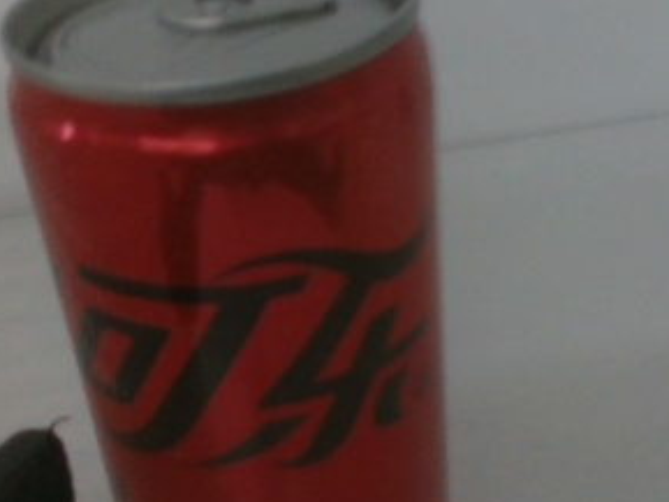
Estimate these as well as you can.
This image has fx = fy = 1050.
Input: Camera-to-red cola can at 230,299 range?
a: 0.193 metres
b: 0.129 metres
c: 0.289 metres
Output: b
Input: Does the point at 542,142 appear closer to the camera than the point at 248,239 in this picture?
a: Yes
b: No
Output: b
Input: Please give distance of the red cola can at 230,299 from the point at 380,498.
a: 0.024 metres
b: 0.049 metres
Output: b
Input: The point at 380,498 — depth?
a: 0.074 metres
b: 0.161 metres
Output: b
Input: Range to the point at 510,454?
a: 0.543 metres
b: 0.276 metres
Output: b
Input: What distance is the point at 568,422 from the camera at?
a: 0.153 metres
b: 0.083 metres
c: 0.285 metres
Output: c
Input: Report the depth value at the point at 297,373.
a: 0.067 metres
b: 0.136 metres
Output: b
Input: What's the depth to the point at 177,412?
a: 0.140 metres
b: 0.078 metres
Output: a
